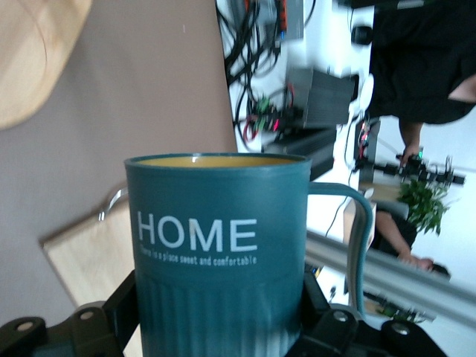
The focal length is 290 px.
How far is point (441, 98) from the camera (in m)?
1.345
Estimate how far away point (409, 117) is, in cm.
147.6
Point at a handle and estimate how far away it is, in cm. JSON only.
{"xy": [362, 221], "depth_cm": 14.1}
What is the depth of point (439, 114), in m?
1.426
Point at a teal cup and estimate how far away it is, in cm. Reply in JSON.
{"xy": [219, 219], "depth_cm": 9.5}
